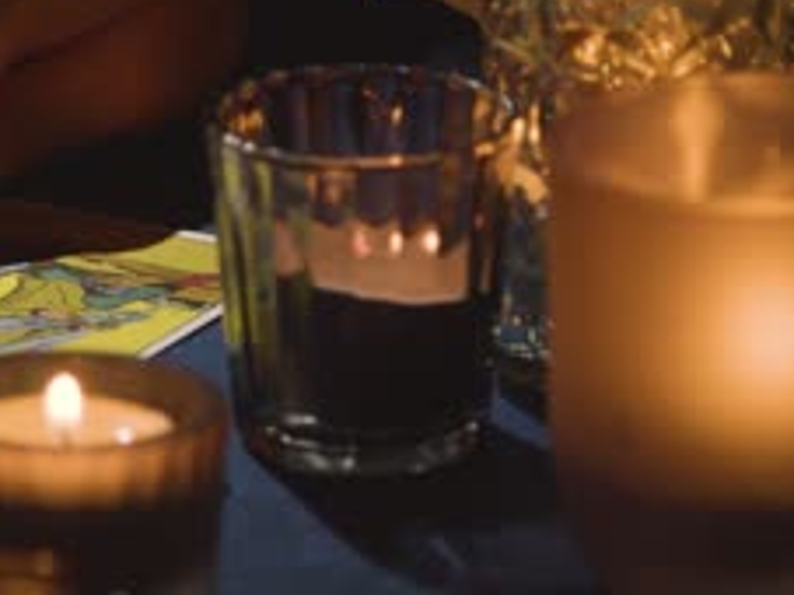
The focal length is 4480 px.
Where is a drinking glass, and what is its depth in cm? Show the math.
Position in the image: (358, 264)
Endpoints: (355, 68), (362, 470)
Size in pixels = √((362 - 355)² + (470 - 68)²) = 402 px
True size ≈ 7.0 cm
Distance from the camera = focal length · true size / size in pixels = 4480 · 7.0 / 402 = 78.0 cm
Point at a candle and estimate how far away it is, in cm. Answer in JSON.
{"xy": [64, 418], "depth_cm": 73.5}
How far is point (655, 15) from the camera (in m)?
0.81
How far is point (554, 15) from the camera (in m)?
0.81
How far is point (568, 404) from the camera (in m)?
0.73
